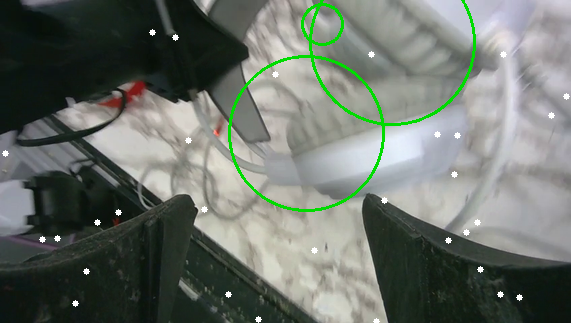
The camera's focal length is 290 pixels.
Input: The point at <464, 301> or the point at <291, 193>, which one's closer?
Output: The point at <464, 301>.
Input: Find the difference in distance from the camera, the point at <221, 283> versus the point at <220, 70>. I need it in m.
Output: Approx. 0.202 m.
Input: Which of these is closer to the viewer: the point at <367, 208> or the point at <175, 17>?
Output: The point at <367, 208>.
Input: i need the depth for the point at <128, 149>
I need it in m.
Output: Approx. 0.532 m.
